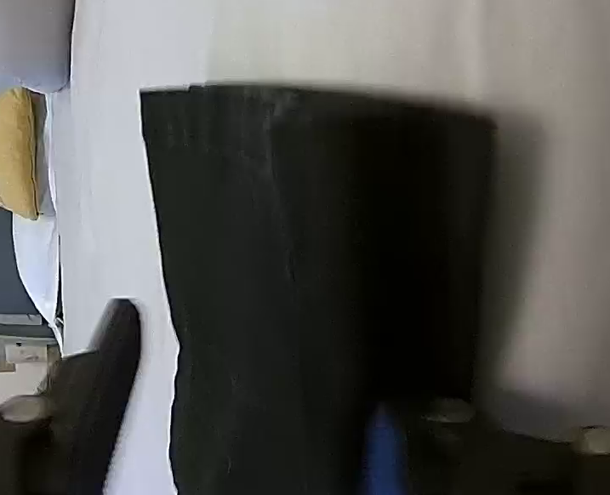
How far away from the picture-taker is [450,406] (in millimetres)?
90

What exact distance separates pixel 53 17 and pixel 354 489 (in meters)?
1.036

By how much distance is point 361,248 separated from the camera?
0.335ft

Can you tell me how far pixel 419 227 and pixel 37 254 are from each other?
1770 mm

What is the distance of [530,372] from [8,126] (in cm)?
172.9

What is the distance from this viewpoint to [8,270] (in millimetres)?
2011

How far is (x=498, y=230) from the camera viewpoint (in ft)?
0.348

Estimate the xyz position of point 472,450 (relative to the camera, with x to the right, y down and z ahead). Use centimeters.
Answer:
(2.7, 3.2, 7.4)

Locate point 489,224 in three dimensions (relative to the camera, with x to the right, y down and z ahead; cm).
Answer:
(4.0, -0.4, 10.7)

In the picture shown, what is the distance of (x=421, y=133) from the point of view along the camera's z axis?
101 millimetres

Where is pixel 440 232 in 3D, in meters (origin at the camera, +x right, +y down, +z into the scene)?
(0.028, -0.003, 0.104)

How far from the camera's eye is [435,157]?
0.102 metres

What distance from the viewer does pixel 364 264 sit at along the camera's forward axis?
10.3 centimetres

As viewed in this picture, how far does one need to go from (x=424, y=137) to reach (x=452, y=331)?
0.041 m

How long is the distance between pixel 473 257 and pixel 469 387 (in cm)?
3.1

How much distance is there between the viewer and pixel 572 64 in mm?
87

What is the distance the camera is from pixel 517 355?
10.5cm
